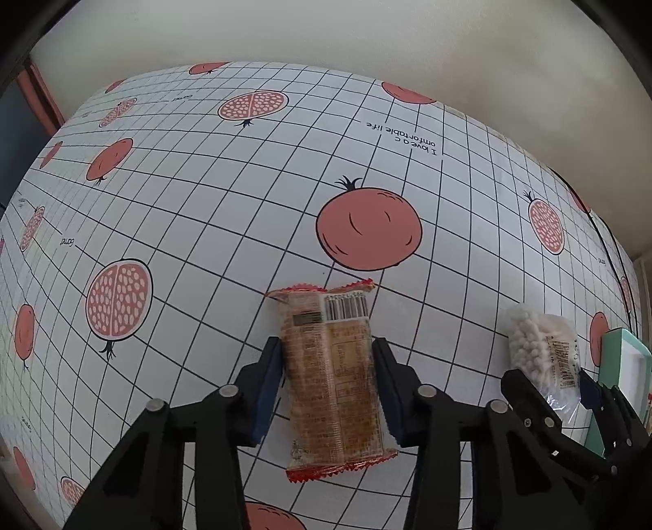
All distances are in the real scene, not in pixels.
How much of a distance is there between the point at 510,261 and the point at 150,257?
10.53 inches

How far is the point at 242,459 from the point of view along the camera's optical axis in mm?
107

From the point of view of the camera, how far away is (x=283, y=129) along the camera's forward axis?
0.187 metres

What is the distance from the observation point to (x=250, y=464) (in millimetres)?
106

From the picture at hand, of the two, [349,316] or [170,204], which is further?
[170,204]

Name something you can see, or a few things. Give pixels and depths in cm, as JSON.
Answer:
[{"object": "snack packet", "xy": [332, 379], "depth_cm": 10.7}, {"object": "white grid-print oilcloth", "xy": [204, 212], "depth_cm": 15.5}]

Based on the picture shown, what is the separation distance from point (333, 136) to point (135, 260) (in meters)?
0.183

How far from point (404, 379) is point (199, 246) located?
140 millimetres

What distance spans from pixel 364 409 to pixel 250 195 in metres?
0.148

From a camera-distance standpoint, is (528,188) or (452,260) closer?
(452,260)

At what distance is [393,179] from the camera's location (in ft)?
0.568

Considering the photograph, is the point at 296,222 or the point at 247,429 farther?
the point at 296,222

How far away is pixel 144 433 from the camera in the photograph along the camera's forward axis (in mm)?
51

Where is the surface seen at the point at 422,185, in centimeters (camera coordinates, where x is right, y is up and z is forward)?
(7.5, 7.3, 17.3)

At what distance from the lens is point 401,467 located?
109 millimetres

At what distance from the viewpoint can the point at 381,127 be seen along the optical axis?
195mm

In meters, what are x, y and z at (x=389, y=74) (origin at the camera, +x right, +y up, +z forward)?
(0.094, 0.302, 0.266)

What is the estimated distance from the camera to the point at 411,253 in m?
0.153
